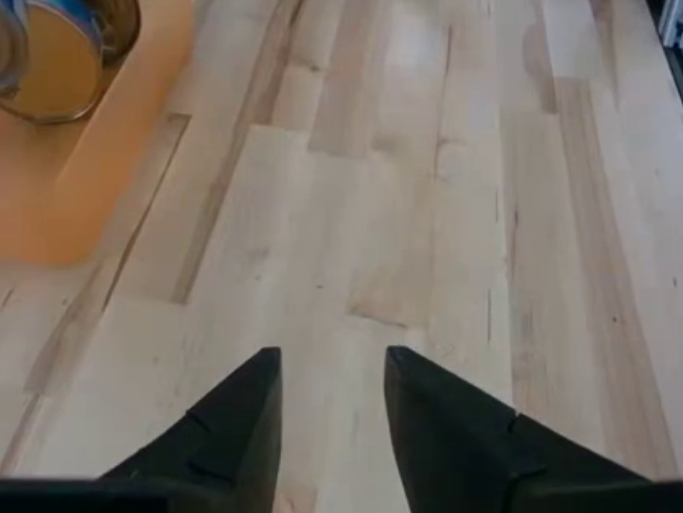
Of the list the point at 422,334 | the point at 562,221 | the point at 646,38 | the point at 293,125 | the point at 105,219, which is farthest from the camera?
the point at 646,38

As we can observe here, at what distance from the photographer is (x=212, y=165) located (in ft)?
1.151

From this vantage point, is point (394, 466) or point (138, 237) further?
point (138, 237)

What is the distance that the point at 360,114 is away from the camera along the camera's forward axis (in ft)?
1.297

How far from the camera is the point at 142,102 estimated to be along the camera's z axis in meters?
0.339

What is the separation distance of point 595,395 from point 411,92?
0.248 meters

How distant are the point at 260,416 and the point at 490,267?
270 mm

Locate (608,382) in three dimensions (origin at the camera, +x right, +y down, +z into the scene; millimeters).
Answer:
(137, 65, 286)

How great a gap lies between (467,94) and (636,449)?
0.885 ft

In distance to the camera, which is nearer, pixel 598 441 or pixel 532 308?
pixel 598 441

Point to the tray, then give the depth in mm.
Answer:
(5, 178), 327 mm

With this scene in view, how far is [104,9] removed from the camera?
368 millimetres

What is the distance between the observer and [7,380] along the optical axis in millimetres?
250

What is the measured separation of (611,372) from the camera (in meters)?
0.291

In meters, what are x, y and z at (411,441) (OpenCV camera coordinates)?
(0.012, 0.031, 0.091)

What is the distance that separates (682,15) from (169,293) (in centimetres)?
48.6

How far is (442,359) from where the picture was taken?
0.284 m

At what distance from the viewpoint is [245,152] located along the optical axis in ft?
1.185
